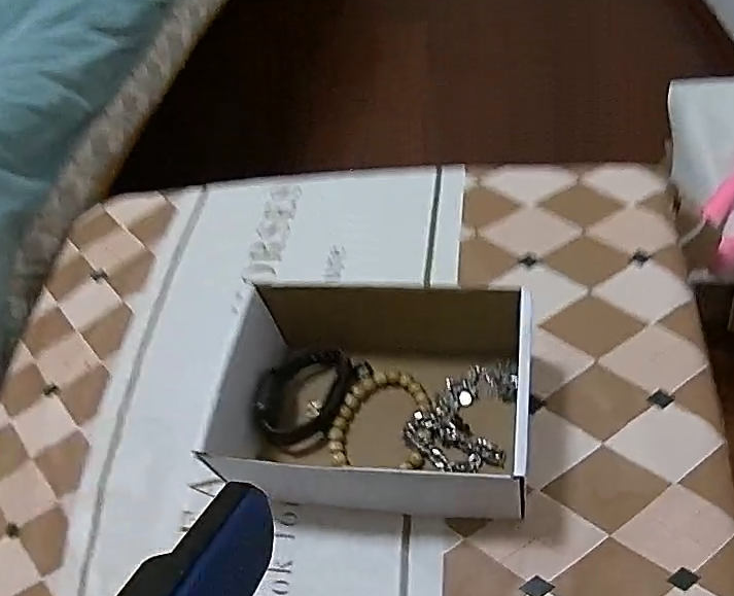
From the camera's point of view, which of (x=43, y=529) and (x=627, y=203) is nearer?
(x=43, y=529)

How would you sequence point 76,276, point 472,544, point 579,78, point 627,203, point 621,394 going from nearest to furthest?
point 472,544 → point 621,394 → point 627,203 → point 76,276 → point 579,78

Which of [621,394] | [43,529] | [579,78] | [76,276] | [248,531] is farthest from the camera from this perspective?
[579,78]

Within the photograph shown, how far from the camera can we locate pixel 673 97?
0.933 m

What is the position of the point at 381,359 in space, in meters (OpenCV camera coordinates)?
(0.009, 0.041, 0.430)

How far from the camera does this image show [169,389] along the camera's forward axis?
1.498 feet

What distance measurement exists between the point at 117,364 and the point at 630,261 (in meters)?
0.405

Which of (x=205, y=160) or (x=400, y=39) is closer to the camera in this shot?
(x=205, y=160)

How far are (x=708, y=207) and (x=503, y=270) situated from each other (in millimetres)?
460

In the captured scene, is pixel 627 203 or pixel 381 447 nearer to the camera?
pixel 381 447

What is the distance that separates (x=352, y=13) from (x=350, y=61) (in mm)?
285

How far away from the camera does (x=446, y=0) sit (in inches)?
66.77

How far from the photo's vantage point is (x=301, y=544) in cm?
36.4

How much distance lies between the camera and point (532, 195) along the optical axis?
0.501 metres

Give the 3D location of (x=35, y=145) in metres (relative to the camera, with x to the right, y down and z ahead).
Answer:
(-0.374, -0.161, 0.618)

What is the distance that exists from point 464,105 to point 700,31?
71.4 centimetres

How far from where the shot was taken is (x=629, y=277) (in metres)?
0.429

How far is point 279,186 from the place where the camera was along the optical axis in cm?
57.1

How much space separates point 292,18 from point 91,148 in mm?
1248

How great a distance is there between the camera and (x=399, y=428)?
15.57 inches

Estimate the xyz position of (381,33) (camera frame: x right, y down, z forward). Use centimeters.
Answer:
(1.1, -71.1, 162.3)

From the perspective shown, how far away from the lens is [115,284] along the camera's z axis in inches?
21.22

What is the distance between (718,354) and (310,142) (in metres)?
0.934
